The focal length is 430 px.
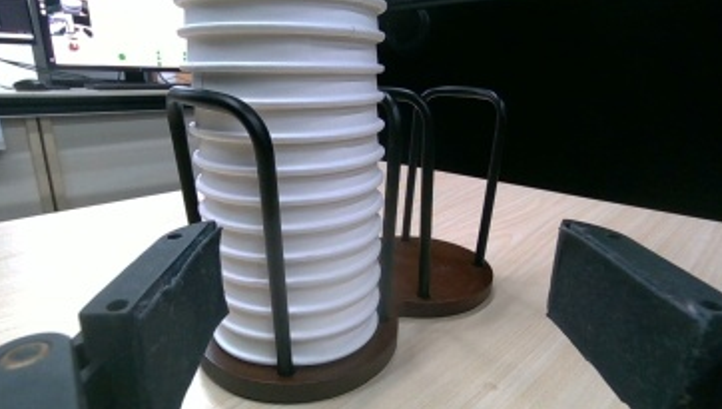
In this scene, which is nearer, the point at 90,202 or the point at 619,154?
the point at 619,154

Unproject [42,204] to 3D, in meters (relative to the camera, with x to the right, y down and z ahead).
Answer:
(-0.963, 0.000, 1.262)

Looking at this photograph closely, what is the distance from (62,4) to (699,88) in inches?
72.73

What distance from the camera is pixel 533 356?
226 millimetres

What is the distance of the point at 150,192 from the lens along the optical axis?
1489 mm

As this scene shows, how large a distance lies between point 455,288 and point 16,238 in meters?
0.37

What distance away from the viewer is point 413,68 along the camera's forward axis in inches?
59.68

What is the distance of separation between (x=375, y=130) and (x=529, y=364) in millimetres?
141

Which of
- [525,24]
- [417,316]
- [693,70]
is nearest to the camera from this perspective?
[417,316]

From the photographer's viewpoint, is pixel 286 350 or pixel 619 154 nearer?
pixel 286 350

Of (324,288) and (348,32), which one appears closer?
(348,32)

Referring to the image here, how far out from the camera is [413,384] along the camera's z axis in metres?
0.20

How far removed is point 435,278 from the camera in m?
0.29

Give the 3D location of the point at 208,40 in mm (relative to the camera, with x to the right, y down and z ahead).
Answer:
(-56, -60, 158)

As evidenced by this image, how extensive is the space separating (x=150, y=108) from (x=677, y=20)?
140.2 centimetres

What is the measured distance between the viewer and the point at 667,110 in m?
0.97

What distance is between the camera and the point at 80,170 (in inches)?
52.12

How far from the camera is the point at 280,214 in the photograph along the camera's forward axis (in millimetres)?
170

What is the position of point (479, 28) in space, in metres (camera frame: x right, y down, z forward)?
(0.343, -0.509, 1.284)

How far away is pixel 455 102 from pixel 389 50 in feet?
1.14

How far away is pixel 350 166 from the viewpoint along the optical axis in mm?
175

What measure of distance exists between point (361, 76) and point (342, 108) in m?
0.02

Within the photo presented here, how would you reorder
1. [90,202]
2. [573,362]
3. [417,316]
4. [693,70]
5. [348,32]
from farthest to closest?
[90,202]
[693,70]
[417,316]
[573,362]
[348,32]
